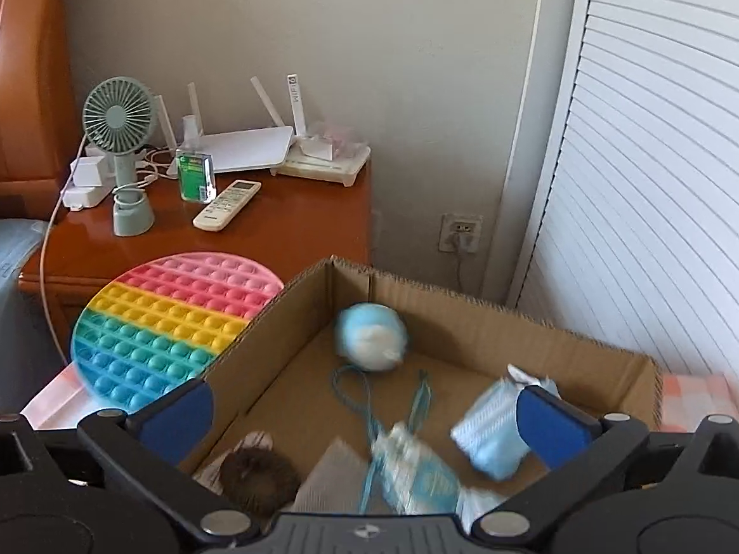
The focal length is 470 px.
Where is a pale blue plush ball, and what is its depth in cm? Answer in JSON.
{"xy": [372, 337], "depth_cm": 32.5}
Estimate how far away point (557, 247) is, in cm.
79.3
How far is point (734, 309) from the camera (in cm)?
34.9
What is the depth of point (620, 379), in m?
0.29
